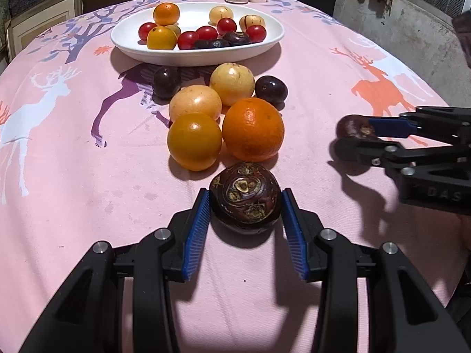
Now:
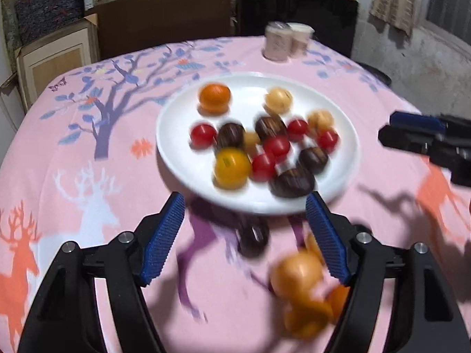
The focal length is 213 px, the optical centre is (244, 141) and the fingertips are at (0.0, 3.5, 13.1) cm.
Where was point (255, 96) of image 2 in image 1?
[202, 16]
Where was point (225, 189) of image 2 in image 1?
[151, 49]
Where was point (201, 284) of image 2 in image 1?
[113, 119]
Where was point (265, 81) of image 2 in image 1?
[213, 6]
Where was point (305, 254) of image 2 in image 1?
[205, 88]
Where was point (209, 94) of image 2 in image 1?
[160, 9]
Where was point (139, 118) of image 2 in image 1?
[106, 36]
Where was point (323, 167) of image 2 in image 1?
[241, 42]
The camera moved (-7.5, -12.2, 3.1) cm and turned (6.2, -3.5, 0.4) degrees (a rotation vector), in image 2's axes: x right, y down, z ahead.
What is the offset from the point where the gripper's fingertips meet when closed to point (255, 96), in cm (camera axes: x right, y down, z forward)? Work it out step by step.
In image 1: (202, 16)
Lens distortion: too large to triangulate
Depth ~ 34.6 cm
Right of the camera = (x - centre x) * depth / focal length = (255 - 244) * 34.6 / 213 = 1.8 cm
Down from the camera = (y - centre y) * depth / focal length = (96 - 141) * 34.6 / 213 = -7.3 cm
From the fingertips = (right, down, depth) - fingertips = (1.8, -7.3, 34.6) - (0.0, 3.5, 13.1) = (1.8, -10.8, 21.5) cm
Between the fingers? no
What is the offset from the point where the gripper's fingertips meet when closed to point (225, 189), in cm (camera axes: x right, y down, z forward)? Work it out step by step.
In image 1: (151, 49)
Lens distortion: too large to triangulate
Depth ~ 21.0 cm
Right of the camera = (x - centre x) * depth / focal length = (225 - 244) * 21.0 / 213 = -1.9 cm
Down from the camera = (y - centre y) * depth / focal length = (189 - 141) * 21.0 / 213 = 4.7 cm
From the fingertips = (right, down, depth) - fingertips = (-1.9, 4.7, 21.0) - (0.0, 3.5, 13.1) = (-1.9, 1.2, 7.9) cm
Between the fingers? no
